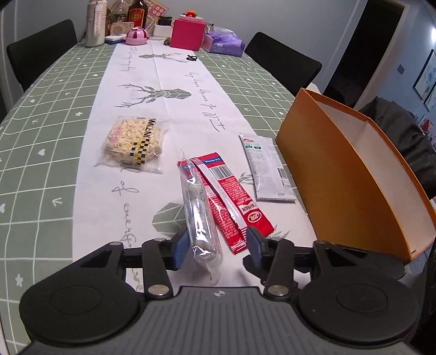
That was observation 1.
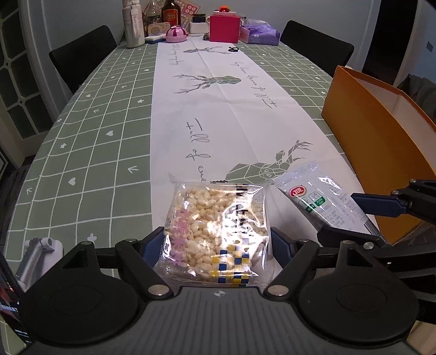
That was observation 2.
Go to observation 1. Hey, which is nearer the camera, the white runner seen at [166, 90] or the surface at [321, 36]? The white runner seen at [166, 90]
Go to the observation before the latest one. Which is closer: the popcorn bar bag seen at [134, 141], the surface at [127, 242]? The surface at [127, 242]
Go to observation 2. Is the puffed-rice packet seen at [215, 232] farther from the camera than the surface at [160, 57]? No
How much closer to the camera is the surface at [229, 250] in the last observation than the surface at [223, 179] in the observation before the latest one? 12.5 centimeters
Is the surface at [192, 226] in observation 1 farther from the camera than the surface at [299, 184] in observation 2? No
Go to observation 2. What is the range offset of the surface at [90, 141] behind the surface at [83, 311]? 25.1 centimeters
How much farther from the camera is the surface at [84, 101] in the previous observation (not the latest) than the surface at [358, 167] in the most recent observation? 5.0 centimeters
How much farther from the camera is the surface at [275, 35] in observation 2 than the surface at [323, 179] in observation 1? 42.7 centimeters
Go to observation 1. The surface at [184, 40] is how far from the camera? 62.9 centimeters
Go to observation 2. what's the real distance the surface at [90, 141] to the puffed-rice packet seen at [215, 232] 28.5 centimeters
